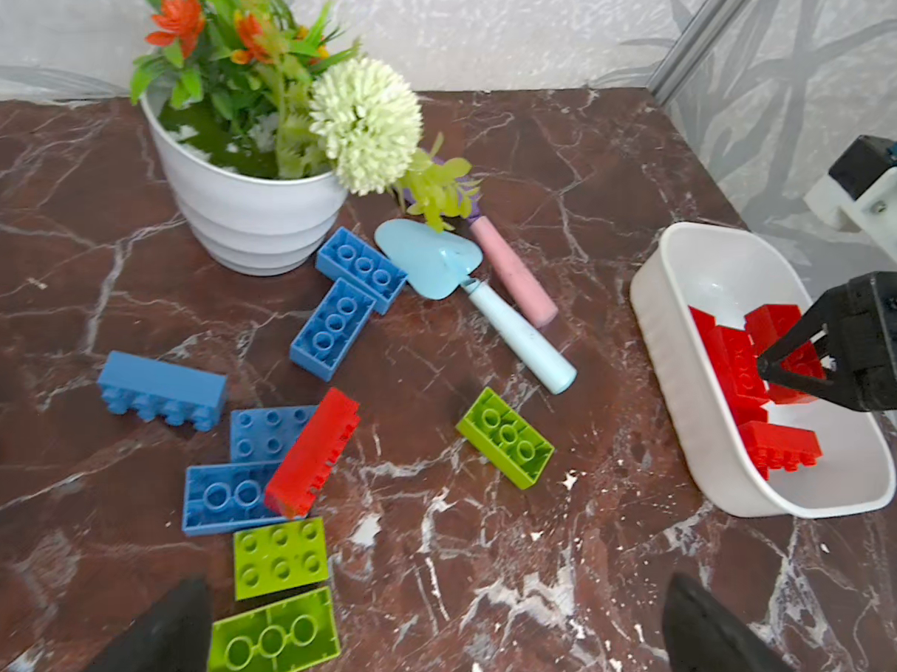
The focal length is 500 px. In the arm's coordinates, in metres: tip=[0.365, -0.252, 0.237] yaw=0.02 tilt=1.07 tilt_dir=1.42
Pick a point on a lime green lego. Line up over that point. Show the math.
Lime green lego: at (278, 556)
Going straight down, the gripper lands at: (311, 648)
Gap right in the image ~ -0.023 m
Gap up in the image ~ 0.039 m
Image right, in the arm's axes = (cos(yaw), sin(yaw)) = (cos(0.02), sin(0.02)) = (1.000, 0.020)
Image up, in the arm's axes = (-sin(yaw), cos(yaw)) = (-0.020, 1.000)
Move = gap right * image right + gap up * image up = -0.023 * (1.000, 0.020) + 0.039 * (-0.020, 1.000) = (-0.024, 0.039) m
Target = tip + move = (0.365, -0.252) + (-0.024, 0.039) = (0.341, -0.213) m
Distance to move = sqrt((-0.024)**2 + 0.039**2) = 0.046 m
Lined up already (within 0.02 m)? 0.046 >= 0.02, so no
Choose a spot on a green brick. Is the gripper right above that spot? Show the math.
Green brick: at (278, 639)
Going straight down, the gripper lands at: (311, 648)
Gap right in the image ~ -0.017 m
Gap up in the image ~ 0.003 m
Image right, in the arm's axes = (cos(yaw), sin(yaw)) = (cos(0.02), sin(0.02)) = (1.000, 0.020)
Image up, in the arm's axes = (-sin(yaw), cos(yaw)) = (-0.020, 1.000)
Move = gap right * image right + gap up * image up = -0.017 * (1.000, 0.020) + 0.003 * (-0.020, 1.000) = (-0.017, 0.003) m
Target = tip + move = (0.365, -0.252) + (-0.017, 0.003) = (0.348, -0.249) m
Distance to move = sqrt((-0.017)**2 + 0.003**2) = 0.017 m
Lined up (within 0.02 m)? 0.017 < 0.02, so yes
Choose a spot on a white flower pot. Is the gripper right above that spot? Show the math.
White flower pot: at (258, 224)
Going straight down, the gripper lands at: (311, 648)
Gap right in the image ~ -0.064 m
Gap up in the image ~ 0.200 m
Image right, in the arm's axes = (cos(yaw), sin(yaw)) = (cos(0.02), sin(0.02)) = (1.000, 0.020)
Image up, in the arm's axes = (-sin(yaw), cos(yaw)) = (-0.020, 1.000)
Move = gap right * image right + gap up * image up = -0.064 * (1.000, 0.020) + 0.200 * (-0.020, 1.000) = (-0.068, 0.199) m
Target = tip + move = (0.365, -0.252) + (-0.068, 0.199) = (0.297, -0.053) m
Distance to move = sqrt((-0.068)**2 + 0.199**2) = 0.210 m
Lined up (within 0.02 m)? 0.210 >= 0.02, so no
